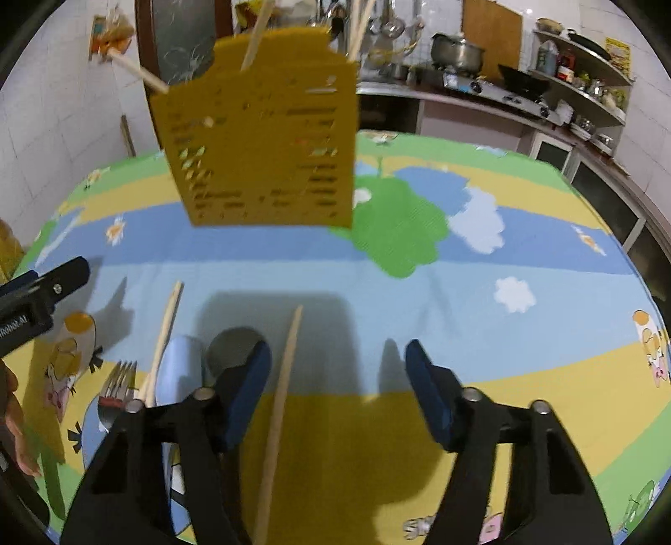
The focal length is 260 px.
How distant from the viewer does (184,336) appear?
0.427 ft

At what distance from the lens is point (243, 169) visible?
17.1cm

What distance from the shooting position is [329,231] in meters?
0.205

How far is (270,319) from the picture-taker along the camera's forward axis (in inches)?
6.02

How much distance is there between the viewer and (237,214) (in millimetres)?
203

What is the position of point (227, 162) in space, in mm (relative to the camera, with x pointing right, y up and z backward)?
(-81, 83, -167)

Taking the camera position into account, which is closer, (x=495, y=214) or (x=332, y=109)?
(x=332, y=109)

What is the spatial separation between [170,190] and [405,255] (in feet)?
0.941

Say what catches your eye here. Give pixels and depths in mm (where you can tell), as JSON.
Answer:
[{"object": "silver fork", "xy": [115, 388]}, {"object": "pale wooden chopstick", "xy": [279, 415], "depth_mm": 115}]

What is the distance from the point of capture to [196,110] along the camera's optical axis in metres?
0.133

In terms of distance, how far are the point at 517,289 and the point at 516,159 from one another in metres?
0.340

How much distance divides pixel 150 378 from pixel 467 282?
0.733 ft

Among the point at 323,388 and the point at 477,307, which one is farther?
the point at 477,307

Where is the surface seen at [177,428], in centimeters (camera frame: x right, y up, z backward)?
(-4.6, -4.4, -5.4)

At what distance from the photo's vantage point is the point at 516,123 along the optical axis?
79.3 cm

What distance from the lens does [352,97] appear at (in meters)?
0.131

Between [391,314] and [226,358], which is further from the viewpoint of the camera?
[391,314]

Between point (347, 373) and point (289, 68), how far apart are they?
0.591 feet
